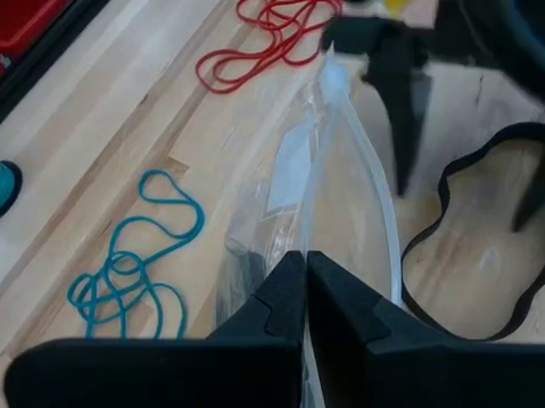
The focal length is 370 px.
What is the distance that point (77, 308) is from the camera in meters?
0.25

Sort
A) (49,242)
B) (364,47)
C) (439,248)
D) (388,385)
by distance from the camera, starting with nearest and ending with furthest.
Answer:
1. (388,385)
2. (364,47)
3. (439,248)
4. (49,242)

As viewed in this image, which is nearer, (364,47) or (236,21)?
(364,47)

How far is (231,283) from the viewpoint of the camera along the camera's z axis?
0.779 ft

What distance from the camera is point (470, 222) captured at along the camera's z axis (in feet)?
0.73

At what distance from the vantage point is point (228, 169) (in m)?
0.28

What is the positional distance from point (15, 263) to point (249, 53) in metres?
0.26

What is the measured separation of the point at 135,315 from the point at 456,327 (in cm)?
19.5

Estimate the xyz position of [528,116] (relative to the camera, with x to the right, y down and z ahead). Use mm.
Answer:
(165, -57, 242)

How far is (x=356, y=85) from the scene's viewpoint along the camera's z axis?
11.17 inches

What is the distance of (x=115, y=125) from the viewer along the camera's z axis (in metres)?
0.33

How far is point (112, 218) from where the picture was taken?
0.923 feet

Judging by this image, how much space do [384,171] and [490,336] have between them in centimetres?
11.3

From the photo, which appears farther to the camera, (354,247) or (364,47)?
(354,247)

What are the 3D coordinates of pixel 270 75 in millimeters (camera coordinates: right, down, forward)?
(-2, -107, 308)

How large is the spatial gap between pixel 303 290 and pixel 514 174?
20.7 cm

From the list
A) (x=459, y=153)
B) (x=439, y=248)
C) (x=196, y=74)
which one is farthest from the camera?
(x=196, y=74)

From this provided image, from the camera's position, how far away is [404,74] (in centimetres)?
19.4

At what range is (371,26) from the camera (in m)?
0.19

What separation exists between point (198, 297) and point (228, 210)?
63 mm

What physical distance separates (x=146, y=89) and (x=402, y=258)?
10.41 inches

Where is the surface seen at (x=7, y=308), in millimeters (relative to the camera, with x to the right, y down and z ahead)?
(-199, 79, 267)
